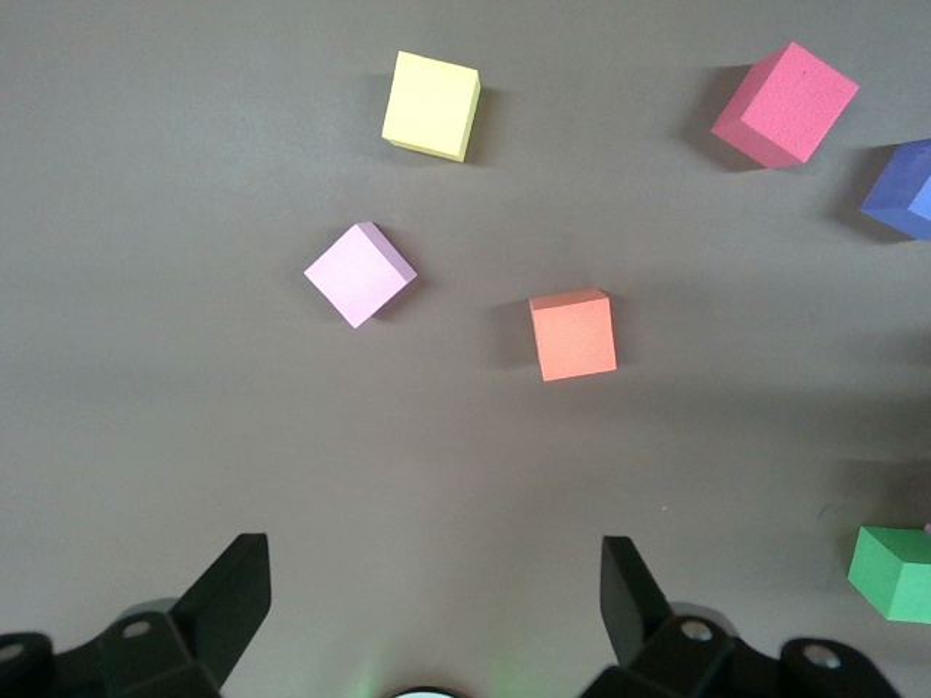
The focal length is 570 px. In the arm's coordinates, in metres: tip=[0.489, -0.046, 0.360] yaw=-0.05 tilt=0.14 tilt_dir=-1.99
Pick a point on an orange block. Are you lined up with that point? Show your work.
Orange block: at (573, 330)
Going straight down, the gripper lands at: (478, 337)
Offset right in the image ≈ 0.079 m
Offset up in the image ≈ 0.016 m
Image right, in the arm's axes = (cos(yaw), sin(yaw)) = (cos(-0.05), sin(-0.05)) = (0.999, -0.050)
Image up, in the arm's axes = (-sin(yaw), cos(yaw)) = (0.050, 0.999)
Move = offset right · image right + offset up · image up = 0.079 · (0.999, -0.050) + 0.016 · (0.050, 0.999) = (0.080, 0.012) m
Target = tip + move = (0.489, -0.046) + (0.080, 0.012) = (0.569, -0.034) m
Length of the move = √(0.080² + 0.012²) = 0.081 m
Lined up (within 0.02 m)? 0.081 ≥ 0.02, so no
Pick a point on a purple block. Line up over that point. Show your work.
Purple block: at (360, 272)
Going straight down, the gripper lands at: (478, 337)
Offset right in the image ≈ -0.092 m
Offset up in the image ≈ 0.064 m
Image right, in the arm's axes = (cos(yaw), sin(yaw)) = (cos(-0.05), sin(-0.05)) = (0.999, -0.050)
Image up, in the arm's axes = (-sin(yaw), cos(yaw)) = (0.050, 0.999)
Move = offset right · image right + offset up · image up = -0.092 · (0.999, -0.050) + 0.064 · (0.050, 0.999) = (-0.089, 0.069) m
Target = tip + move = (0.489, -0.046) + (-0.089, 0.069) = (0.400, 0.023) m
Length of the move = √((-0.089)² + 0.069²) = 0.113 m
Lined up to begin with (within 0.02 m)? 0.113 ≥ 0.02, so no
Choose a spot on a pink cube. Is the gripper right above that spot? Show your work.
Pink cube: at (790, 98)
Going straight down, the gripper lands at: (478, 337)
Offset right in the image ≈ 0.231 m
Offset up in the image ≈ 0.187 m
Image right, in the arm's axes = (cos(yaw), sin(yaw)) = (cos(-0.05), sin(-0.05)) = (0.999, -0.050)
Image up, in the arm's axes = (-sin(yaw), cos(yaw)) = (0.050, 0.999)
Move = offset right · image right + offset up · image up = 0.231 · (0.999, -0.050) + 0.187 · (0.050, 0.999) = (0.240, 0.175) m
Target = tip + move = (0.489, -0.046) + (0.240, 0.175) = (0.729, 0.129) m
Length of the move = √(0.240² + 0.175²) = 0.297 m
Lined up (within 0.02 m)? 0.297 ≥ 0.02, so no
